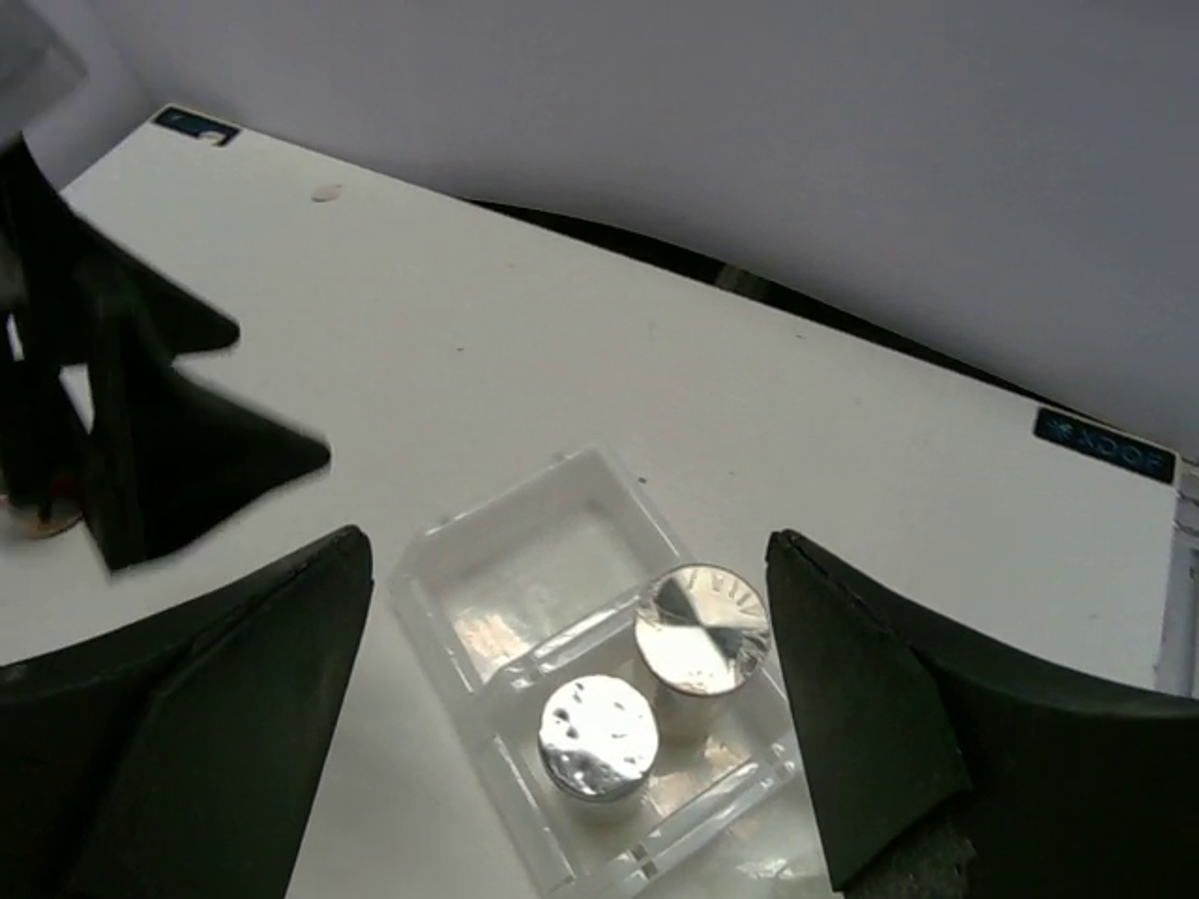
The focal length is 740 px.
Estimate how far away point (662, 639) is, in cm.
36.8
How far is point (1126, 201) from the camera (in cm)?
47.7
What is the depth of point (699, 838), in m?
0.392
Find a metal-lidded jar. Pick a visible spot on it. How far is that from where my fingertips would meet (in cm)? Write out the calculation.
Where the fingertips would meet: at (568, 542), depth ≈ 14.9 cm
Metal-lidded jar: at (596, 738), depth ≈ 34.9 cm
Ahead = object depth - fingertip depth = 34.9 - 14.9 = 20.0 cm
Right of the fingertips ≈ 0.5 cm
Down from the fingertips ≈ 11.6 cm
Distance = √(ahead² + right² + down²) = √(20.0² + 0.5² + 11.6²) = 23.1 cm
